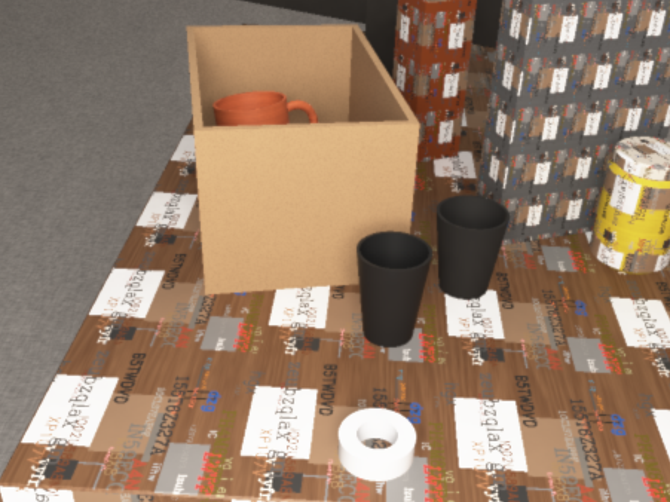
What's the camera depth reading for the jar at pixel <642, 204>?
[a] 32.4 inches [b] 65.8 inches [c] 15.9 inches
a
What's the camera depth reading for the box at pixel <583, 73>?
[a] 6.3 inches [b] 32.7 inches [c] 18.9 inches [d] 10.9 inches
b
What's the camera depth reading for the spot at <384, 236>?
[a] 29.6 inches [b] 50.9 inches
a
